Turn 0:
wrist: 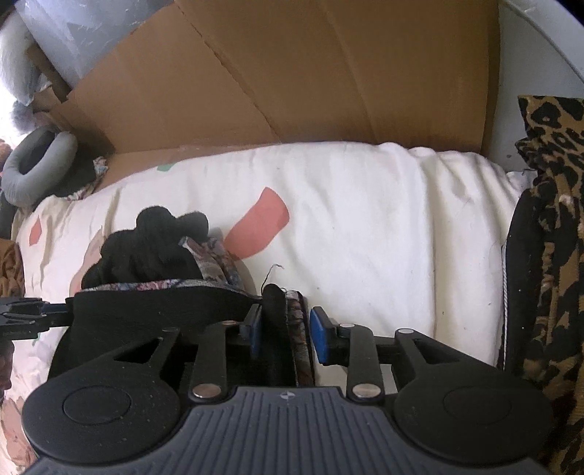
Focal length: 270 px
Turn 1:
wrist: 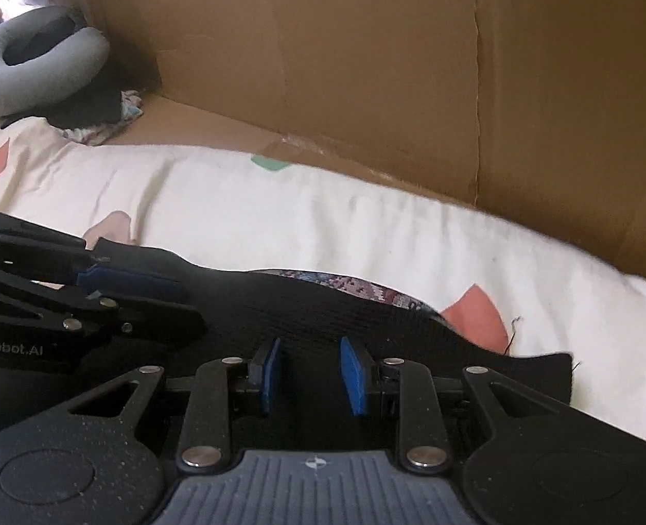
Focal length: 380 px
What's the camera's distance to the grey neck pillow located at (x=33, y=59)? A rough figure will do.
About 39cm.

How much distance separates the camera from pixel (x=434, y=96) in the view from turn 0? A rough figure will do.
About 16cm.

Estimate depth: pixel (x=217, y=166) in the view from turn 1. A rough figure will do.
About 33cm.

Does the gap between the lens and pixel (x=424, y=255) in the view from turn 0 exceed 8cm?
Yes.

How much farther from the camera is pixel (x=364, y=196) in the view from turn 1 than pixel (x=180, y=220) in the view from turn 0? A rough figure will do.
7cm.

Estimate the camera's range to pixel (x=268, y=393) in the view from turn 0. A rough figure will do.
About 5cm.

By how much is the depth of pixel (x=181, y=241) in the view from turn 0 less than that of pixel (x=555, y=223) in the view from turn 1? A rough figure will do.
4cm.

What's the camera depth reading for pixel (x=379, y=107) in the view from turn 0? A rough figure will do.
About 20cm.

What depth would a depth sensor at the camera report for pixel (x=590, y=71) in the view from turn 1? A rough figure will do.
About 14cm.

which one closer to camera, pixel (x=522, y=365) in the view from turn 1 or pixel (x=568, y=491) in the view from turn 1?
Pixel (x=568, y=491) in the view from turn 1.

